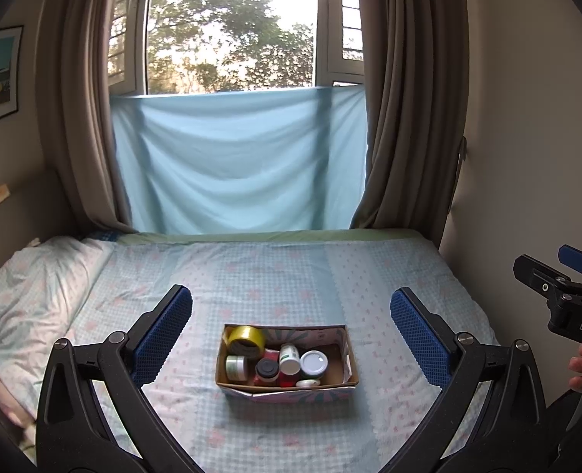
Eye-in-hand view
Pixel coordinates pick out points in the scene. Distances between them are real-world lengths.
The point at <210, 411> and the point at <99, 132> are 117.3cm apart.
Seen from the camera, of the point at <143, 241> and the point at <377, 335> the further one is the point at <143, 241>.
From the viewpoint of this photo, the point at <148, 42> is 70.8cm away.
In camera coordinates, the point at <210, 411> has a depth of 44.7cm.
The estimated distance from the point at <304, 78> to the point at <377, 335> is 108.8cm.
